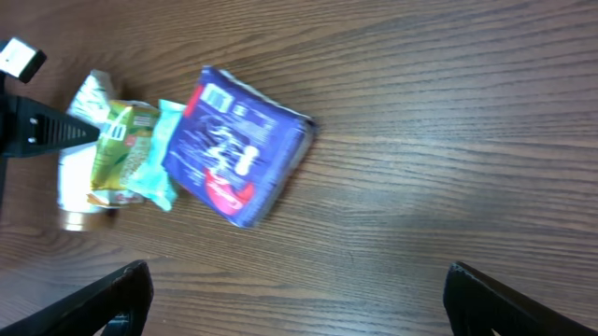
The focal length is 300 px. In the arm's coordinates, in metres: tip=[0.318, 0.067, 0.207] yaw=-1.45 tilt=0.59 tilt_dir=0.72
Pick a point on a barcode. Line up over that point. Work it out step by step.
Barcode: pixel (217, 98)
Where the gripper would land: (374, 212)
Offset right in the picture ≈ -0.148 m
Offset up in the picture ≈ 0.113 m
Picture right, in the arm's axes = (cos(yaw), sin(yaw)) = (cos(-1.45), sin(-1.45)) = (0.121, -0.993)
Picture up, in the arm's axes = (-sin(yaw), cos(yaw)) = (0.993, 0.121)
Move = offset right × picture right + offset up × picture up = -0.148 × (0.121, -0.993) + 0.113 × (0.993, 0.121) = (0.094, 0.161) m
New position = tip + move = (0.318, 0.067) + (0.094, 0.161) = (0.412, 0.228) m
Distance to move = √(0.094² + 0.161²) = 0.186 m
Already lined up (within 0.02 m)? 0.186 ≥ 0.02, so no
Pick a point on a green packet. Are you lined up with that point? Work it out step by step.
Green packet: pixel (123, 145)
Where the gripper would land: (374, 212)
Offset right in the picture ≈ -0.284 m
Offset up in the picture ≈ 0.070 m
Picture right, in the arm's axes = (cos(yaw), sin(yaw)) = (cos(-1.45), sin(-1.45)) = (0.121, -0.993)
Picture up, in the arm's axes = (-sin(yaw), cos(yaw)) = (0.993, 0.121)
Move = offset right × picture right + offset up × picture up = -0.284 × (0.121, -0.993) + 0.070 × (0.993, 0.121) = (0.035, 0.290) m
New position = tip + move = (0.318, 0.067) + (0.035, 0.290) = (0.353, 0.357) m
Distance to move = √(0.035² + 0.290²) = 0.292 m
Lined up (within 0.02 m)? 0.292 ≥ 0.02, so no
